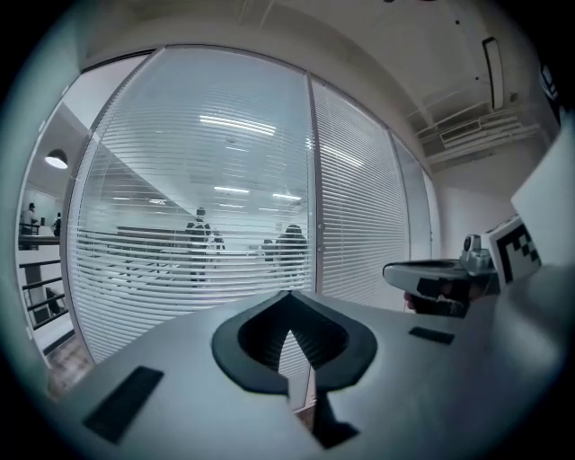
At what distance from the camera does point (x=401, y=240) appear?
85.9 centimetres.

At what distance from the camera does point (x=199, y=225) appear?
36.7 centimetres.

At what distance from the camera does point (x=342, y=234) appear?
58.5 centimetres.

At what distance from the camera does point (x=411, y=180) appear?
106.7 centimetres.

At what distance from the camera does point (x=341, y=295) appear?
56.2 centimetres.

